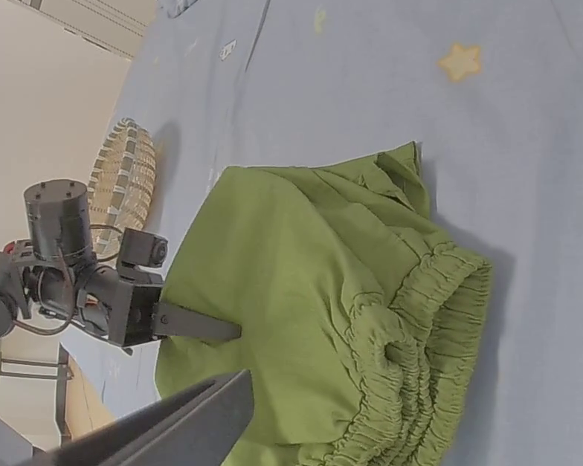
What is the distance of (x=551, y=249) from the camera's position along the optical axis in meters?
0.176

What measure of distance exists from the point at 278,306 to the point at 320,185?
9.3 cm

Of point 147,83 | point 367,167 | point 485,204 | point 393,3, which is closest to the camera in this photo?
point 485,204

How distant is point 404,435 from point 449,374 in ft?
0.133

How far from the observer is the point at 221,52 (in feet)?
2.051

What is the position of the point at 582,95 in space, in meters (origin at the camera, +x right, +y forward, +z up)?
(0.167, 0.172, 0.081)

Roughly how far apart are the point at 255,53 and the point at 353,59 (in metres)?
0.222

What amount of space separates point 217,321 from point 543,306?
0.791ft

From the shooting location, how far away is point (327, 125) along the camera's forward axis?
13.87 inches

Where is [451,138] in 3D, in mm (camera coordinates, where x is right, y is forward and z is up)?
(108, 242, 65)

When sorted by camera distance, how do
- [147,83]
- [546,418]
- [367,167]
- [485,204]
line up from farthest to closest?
[147,83] > [367,167] > [485,204] > [546,418]

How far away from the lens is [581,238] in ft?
0.536

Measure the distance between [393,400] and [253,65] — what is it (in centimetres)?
46.4

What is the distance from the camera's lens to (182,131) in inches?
25.63

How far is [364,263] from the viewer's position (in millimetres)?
224

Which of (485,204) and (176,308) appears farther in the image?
(176,308)

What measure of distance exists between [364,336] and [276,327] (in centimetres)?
10.0

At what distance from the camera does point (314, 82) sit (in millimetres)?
387

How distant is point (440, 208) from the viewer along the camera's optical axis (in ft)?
0.783

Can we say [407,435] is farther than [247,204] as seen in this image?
No

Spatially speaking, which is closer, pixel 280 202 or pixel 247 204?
pixel 280 202

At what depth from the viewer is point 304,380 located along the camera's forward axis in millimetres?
251

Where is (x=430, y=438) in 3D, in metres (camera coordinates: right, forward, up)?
(0.067, 0.184, -0.112)
